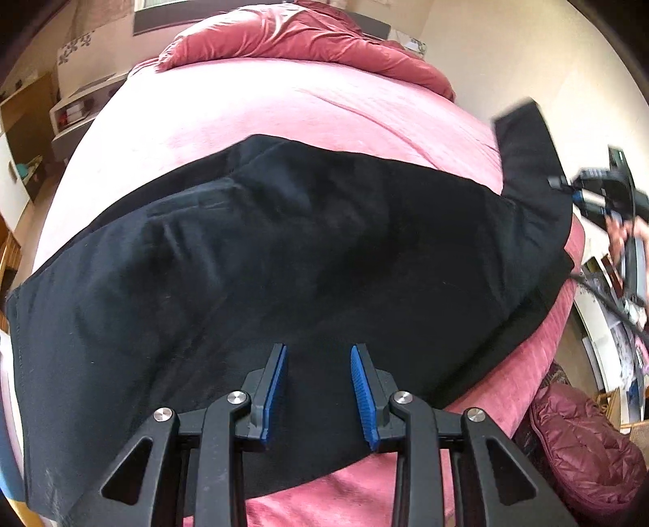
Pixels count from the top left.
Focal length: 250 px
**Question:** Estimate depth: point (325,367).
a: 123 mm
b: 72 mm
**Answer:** a

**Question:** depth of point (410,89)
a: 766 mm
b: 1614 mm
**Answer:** a

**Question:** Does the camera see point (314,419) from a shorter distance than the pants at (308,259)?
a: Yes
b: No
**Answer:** a

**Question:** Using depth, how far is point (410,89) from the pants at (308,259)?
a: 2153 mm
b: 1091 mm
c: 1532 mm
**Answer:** b

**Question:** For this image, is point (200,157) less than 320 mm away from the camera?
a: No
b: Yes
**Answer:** b

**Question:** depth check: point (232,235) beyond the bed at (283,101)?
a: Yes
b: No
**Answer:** b

